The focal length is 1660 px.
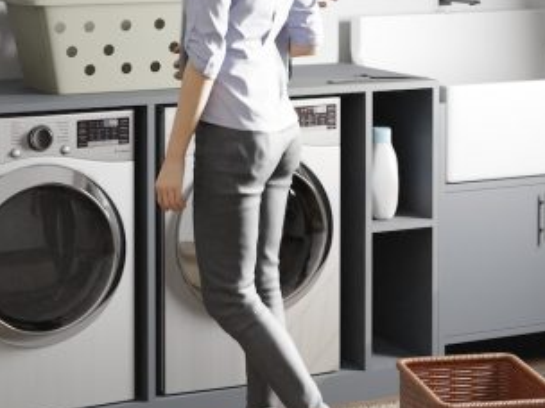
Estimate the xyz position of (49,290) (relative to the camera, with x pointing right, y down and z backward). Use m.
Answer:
(-0.57, 0.22, -4.32)

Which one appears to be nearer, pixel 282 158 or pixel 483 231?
pixel 282 158

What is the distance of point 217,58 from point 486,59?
2056mm

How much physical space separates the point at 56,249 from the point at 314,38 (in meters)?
0.95

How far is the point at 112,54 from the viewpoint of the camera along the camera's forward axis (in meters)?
4.40

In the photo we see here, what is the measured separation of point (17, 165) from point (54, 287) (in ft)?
1.11

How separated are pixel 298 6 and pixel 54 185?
865 mm

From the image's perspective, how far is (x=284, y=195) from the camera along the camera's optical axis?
387 cm

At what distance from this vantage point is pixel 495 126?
484cm

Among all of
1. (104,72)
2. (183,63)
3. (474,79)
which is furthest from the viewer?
(474,79)

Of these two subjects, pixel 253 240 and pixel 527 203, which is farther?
pixel 527 203

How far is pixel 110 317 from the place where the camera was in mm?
4387

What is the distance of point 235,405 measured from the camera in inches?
180

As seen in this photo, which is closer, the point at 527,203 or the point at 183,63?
the point at 183,63

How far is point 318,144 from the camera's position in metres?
4.57

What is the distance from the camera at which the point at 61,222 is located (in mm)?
4322

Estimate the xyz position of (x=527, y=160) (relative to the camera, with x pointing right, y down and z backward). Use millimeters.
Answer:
(761, -130, -4913)

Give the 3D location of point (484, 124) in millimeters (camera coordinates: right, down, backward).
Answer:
(621, -232, -4823)

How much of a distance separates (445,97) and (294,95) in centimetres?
51

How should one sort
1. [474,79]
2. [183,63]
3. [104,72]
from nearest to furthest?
[183,63] → [104,72] → [474,79]

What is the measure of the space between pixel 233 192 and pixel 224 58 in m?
0.30

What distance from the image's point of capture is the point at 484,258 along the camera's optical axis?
16.0ft

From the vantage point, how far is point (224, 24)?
3.60 meters
